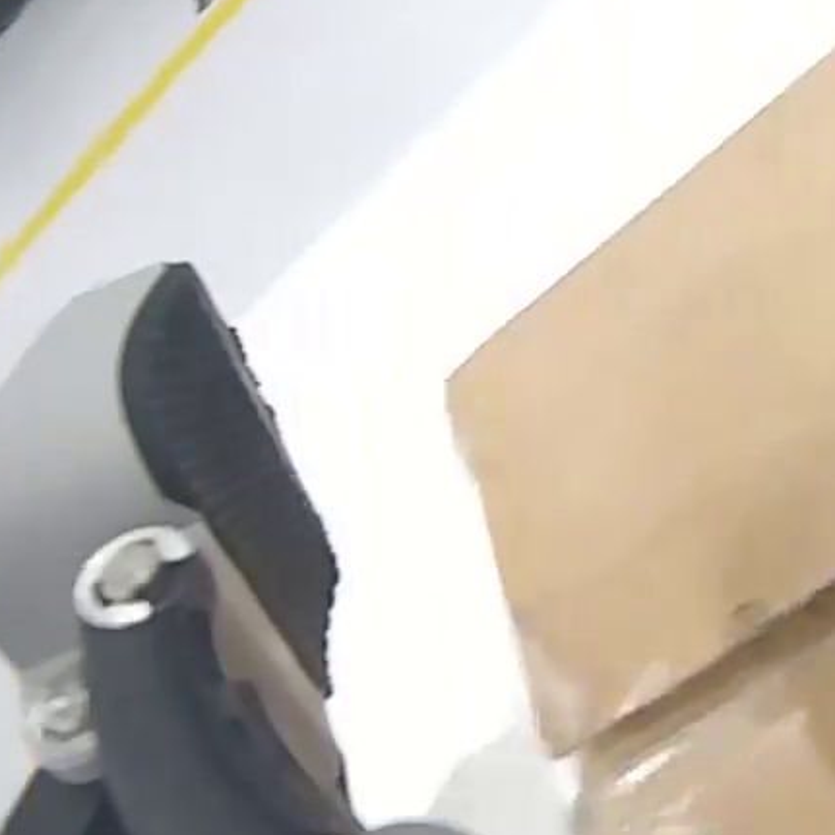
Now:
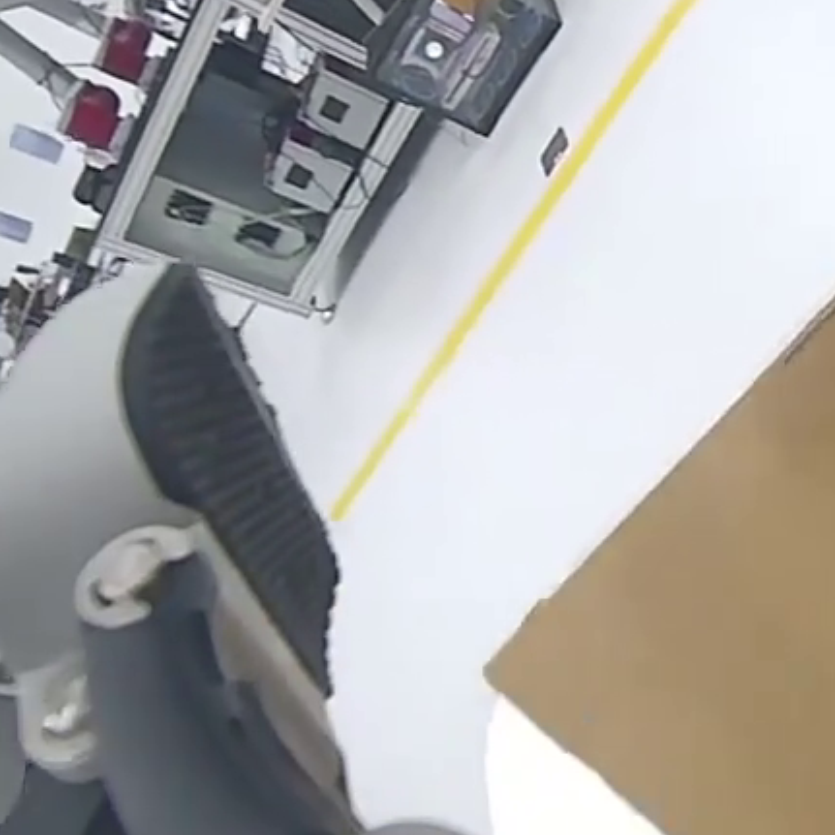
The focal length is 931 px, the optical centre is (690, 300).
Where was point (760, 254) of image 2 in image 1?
[436, 105]
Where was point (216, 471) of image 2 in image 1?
on the gripper
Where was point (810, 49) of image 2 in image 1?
out of view
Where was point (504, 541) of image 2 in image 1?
hidden
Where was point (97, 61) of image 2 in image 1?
out of view
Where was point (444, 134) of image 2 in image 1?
out of view
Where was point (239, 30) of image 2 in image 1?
out of view
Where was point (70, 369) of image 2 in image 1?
on the gripper
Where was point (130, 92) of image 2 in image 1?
out of view
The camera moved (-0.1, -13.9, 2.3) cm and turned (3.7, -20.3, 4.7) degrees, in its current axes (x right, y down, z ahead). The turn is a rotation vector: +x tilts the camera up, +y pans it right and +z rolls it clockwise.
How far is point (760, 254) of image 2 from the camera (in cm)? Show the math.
Same point in image 1: (436, 105)
Lens distortion: small
Without the rotation = (436, 105) rotated by (-3.7, 20.3, -4.7) degrees = (761, 180)
Parallax in y = 180 - 254 = -74 px
Pixels from centre = 180 - 300 = -120 px
Depth = (focal length * move down - pixels from centre * move ahead) / parallax = (931 * (-13.9) - (-120) * 2.3) / (-74) = (-12940.9 - (-276)) / (-74) = -12664.9 / (-74) = 171.1 cm
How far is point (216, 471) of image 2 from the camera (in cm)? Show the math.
Same point in image 1: it moves with the camera, so can't triangulate
Depth by eye ≈ 10.0 cm
